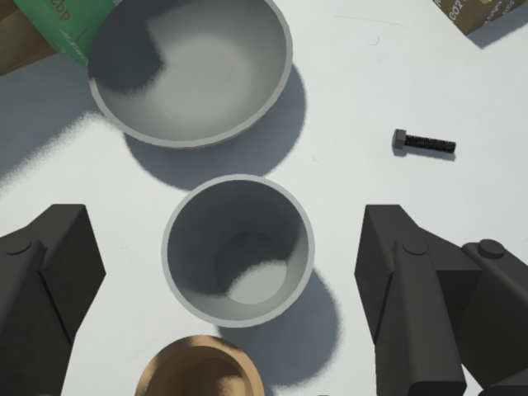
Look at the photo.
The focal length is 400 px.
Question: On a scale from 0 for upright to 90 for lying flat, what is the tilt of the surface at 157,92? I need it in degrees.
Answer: 90°

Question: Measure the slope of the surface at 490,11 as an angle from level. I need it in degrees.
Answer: 90°

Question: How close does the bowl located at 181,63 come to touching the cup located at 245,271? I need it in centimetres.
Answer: 2.7 cm

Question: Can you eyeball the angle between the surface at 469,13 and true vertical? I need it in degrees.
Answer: 0°

